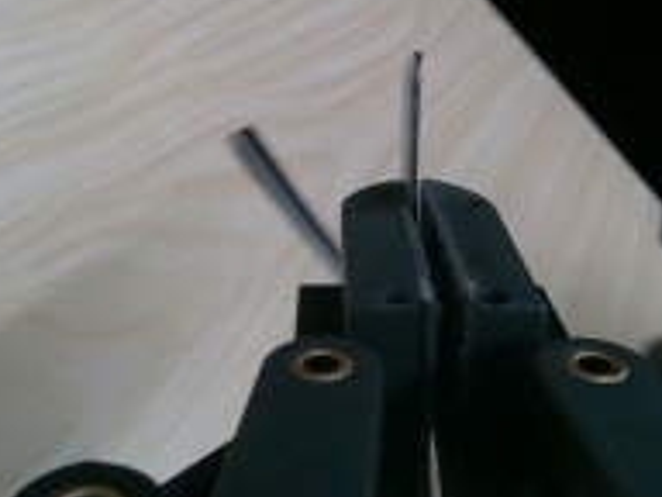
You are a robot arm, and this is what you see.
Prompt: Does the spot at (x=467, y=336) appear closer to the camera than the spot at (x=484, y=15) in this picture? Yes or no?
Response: Yes.

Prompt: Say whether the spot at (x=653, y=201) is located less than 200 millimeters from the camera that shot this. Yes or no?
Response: No.

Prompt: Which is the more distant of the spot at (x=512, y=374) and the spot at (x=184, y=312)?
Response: The spot at (x=184, y=312).

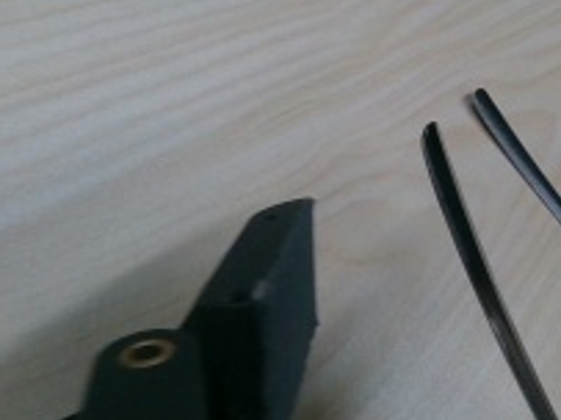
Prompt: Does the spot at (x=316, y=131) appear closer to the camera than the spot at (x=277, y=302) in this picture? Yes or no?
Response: No.

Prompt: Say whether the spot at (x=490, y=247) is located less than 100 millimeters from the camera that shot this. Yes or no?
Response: No.

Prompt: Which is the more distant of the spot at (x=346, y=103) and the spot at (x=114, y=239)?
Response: The spot at (x=346, y=103).

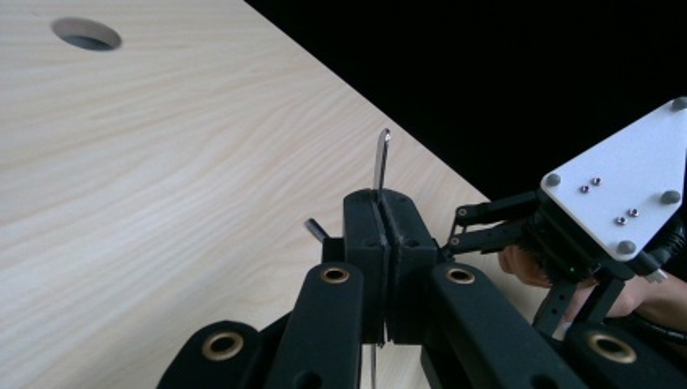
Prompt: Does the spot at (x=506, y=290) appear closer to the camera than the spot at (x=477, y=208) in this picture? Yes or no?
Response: No.

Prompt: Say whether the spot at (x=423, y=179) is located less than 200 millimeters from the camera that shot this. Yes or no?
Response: No.

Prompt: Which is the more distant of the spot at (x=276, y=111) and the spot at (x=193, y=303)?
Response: The spot at (x=276, y=111).

